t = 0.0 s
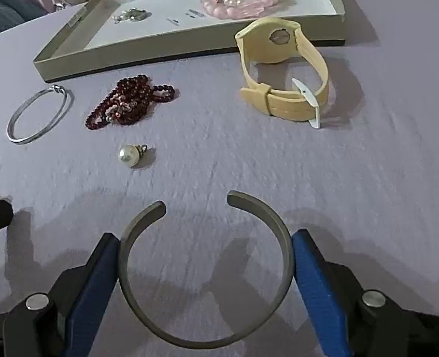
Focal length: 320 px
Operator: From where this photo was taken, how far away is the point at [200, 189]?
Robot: 172 millimeters.
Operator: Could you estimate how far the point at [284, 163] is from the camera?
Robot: 171 millimeters.
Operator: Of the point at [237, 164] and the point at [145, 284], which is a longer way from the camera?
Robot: The point at [237, 164].
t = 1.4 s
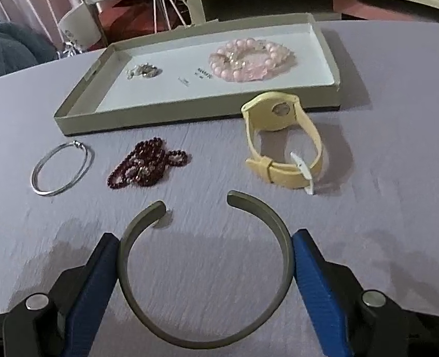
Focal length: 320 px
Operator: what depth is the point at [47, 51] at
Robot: 1123 millimeters.
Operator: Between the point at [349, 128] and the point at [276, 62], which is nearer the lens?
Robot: The point at [349, 128].
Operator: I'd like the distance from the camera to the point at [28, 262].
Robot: 219 millimeters.
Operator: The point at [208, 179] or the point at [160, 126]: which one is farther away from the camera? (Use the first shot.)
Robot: The point at [160, 126].
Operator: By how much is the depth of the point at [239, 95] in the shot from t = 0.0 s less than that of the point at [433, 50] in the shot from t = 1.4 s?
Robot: 101 millimeters.
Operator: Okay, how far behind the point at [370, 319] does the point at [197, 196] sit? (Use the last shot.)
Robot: 167 millimeters.
